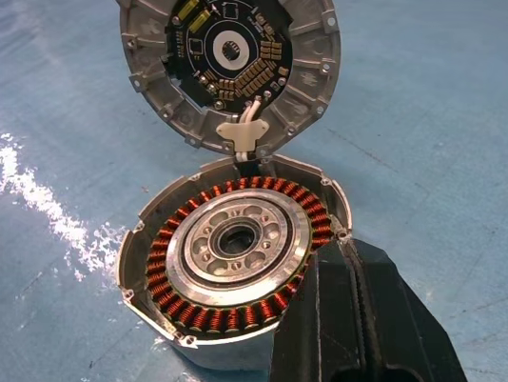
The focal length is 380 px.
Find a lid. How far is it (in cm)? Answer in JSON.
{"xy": [233, 61], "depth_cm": 16.5}
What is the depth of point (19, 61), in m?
0.416
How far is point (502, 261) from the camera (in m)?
0.161
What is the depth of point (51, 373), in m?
0.163
